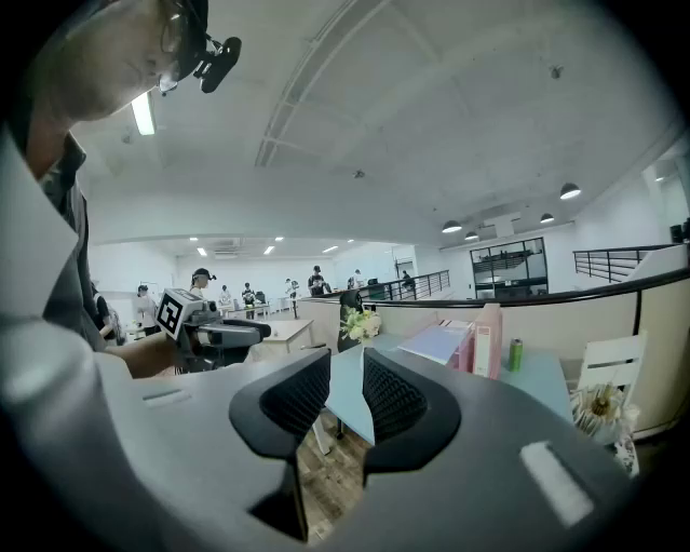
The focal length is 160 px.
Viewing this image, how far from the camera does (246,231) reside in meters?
2.37

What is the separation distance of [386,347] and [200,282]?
1923 mm

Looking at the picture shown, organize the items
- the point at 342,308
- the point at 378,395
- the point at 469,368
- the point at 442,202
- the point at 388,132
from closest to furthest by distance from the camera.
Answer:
the point at 378,395 < the point at 469,368 < the point at 342,308 < the point at 388,132 < the point at 442,202

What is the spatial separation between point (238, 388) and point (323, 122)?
2.97 metres

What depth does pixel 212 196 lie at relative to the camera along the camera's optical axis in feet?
6.57

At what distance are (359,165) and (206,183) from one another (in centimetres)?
278.8

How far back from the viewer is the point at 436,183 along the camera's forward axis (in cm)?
339.8

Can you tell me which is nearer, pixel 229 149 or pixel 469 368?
pixel 469 368

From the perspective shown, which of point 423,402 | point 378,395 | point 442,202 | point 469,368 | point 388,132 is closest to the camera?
point 423,402

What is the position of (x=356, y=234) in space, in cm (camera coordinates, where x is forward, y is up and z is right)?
(361.4, 93.1, 26.9)

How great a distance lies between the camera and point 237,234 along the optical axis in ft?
7.57

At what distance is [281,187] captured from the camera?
2605mm

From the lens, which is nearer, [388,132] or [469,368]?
[469,368]

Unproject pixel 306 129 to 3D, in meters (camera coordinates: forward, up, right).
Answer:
(1.935, 2.239, -0.602)

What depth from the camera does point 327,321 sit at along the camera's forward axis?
2021mm

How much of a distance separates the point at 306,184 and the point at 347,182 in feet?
3.19

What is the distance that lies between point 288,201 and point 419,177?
2.97m

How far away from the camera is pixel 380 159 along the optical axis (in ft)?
8.97

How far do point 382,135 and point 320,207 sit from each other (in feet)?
5.78

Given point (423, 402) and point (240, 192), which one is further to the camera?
point (240, 192)

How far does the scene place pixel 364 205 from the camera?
11.850ft

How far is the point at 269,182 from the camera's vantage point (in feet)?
8.14

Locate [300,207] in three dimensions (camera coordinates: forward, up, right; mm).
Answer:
(2856, 1271, -831)
